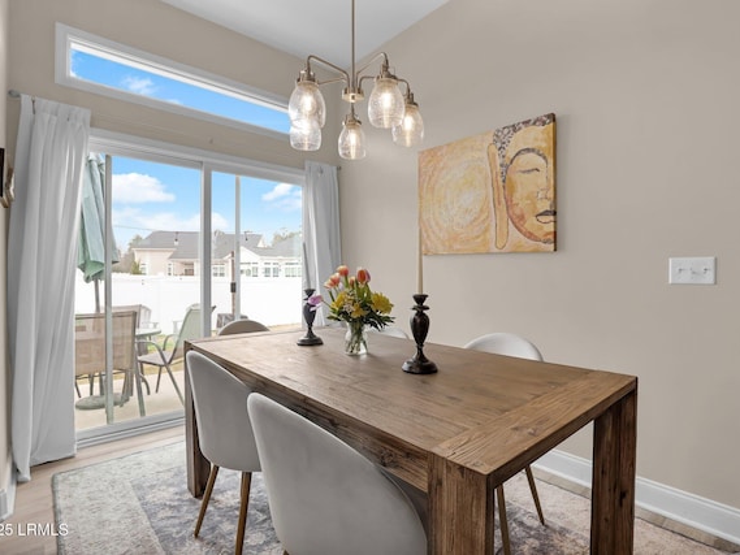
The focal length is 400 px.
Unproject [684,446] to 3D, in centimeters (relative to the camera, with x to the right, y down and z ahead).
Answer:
(144, 77, 179)

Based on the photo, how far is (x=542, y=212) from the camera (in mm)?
2225

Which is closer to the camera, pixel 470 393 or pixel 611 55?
pixel 470 393

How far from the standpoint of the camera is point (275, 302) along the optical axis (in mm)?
3633

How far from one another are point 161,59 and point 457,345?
2889 millimetres

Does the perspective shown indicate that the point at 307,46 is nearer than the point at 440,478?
No

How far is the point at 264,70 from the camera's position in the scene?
11.2ft

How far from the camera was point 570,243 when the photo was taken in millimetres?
2149

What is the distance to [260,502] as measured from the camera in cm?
200

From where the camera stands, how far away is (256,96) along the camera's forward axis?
133 inches

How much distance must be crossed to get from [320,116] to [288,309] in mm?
2310

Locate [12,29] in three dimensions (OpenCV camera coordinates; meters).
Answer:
(-2.06, -1.44, 2.38)

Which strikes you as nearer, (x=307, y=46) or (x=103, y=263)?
(x=103, y=263)

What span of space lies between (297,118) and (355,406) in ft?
3.99

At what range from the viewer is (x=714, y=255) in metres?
1.68

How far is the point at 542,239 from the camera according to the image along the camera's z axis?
223cm

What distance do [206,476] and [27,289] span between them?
4.74 feet

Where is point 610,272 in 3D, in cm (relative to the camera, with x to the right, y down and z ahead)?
(122, -3, 200)

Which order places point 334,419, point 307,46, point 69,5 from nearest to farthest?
point 334,419 → point 69,5 → point 307,46

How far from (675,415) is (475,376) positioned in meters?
1.19

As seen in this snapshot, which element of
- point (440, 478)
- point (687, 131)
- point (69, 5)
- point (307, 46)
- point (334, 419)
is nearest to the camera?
point (440, 478)

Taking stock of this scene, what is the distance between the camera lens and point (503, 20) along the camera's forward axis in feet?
8.03

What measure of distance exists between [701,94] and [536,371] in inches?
57.1
